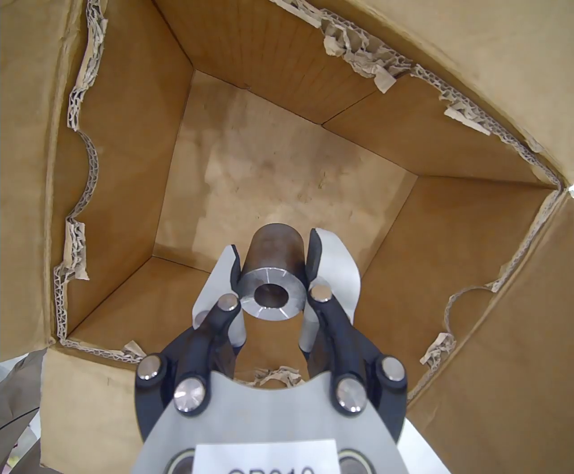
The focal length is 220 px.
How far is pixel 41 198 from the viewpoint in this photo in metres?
0.106

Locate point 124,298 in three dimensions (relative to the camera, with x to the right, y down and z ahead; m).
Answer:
(-0.149, 0.059, 0.207)

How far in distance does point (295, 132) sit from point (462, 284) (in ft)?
0.756

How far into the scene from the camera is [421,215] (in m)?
0.260

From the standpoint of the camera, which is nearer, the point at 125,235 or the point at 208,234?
the point at 125,235

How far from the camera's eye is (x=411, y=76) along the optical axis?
0.109 m

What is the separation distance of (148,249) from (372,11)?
299mm

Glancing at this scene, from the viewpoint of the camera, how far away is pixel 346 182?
10.93 inches

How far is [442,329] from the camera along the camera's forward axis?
19.2 cm

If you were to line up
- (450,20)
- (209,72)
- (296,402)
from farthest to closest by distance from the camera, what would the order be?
(209,72) > (450,20) > (296,402)

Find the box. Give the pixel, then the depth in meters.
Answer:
(278, 58), 0.145 meters

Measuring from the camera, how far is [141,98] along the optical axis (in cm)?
15.1

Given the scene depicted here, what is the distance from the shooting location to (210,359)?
7.4 cm

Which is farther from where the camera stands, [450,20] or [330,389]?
[450,20]

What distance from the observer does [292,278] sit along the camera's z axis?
0.107m

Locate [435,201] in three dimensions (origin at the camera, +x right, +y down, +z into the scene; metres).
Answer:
(0.182, -0.041, 0.247)

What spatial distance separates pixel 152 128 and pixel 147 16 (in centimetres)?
8.1

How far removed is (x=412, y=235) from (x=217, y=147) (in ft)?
0.850
